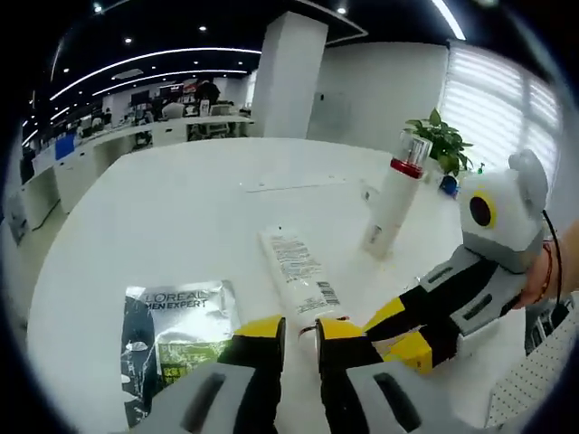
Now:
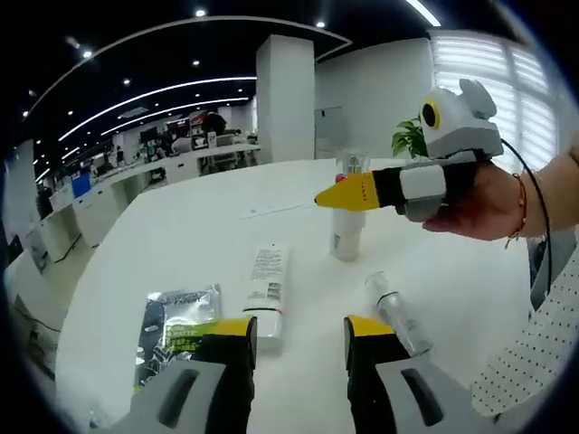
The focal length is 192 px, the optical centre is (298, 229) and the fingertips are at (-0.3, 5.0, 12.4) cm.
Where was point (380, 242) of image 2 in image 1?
[414, 238]
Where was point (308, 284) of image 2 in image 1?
[344, 283]
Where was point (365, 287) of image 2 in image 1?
[402, 289]
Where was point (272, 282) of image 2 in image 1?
[320, 281]
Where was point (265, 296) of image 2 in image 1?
[324, 301]
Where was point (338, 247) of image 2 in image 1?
[376, 241]
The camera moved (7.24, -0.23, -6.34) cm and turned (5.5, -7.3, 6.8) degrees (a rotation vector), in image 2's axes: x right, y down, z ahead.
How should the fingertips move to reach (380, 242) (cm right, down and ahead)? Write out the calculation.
Same point in image 1: (414, 238)
Lens distortion: too large to triangulate
Depth ≈ 33.7 cm
Right of the camera ≈ 15.5 cm
Down from the camera ≈ 2.5 cm
From the fingertips = (right, down, depth) − fingertips = (15.5, 2.5, 33.7) − (-0.3, 5.0, 12.4) = (15.8, -2.5, 21.3) cm
Between the fingers? no
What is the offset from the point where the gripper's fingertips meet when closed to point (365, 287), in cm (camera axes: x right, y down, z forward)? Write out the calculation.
Same point in image 1: (402, 289)
Lens distortion: too large to triangulate
Depth ≈ 24.4 cm
Right of the camera ≈ 9.2 cm
Down from the camera ≈ 7.9 cm
From the fingertips = (right, down, depth) − fingertips = (9.2, 7.9, 24.4) − (-0.3, 5.0, 12.4) = (9.5, 2.9, 12.0) cm
Between the fingers? no
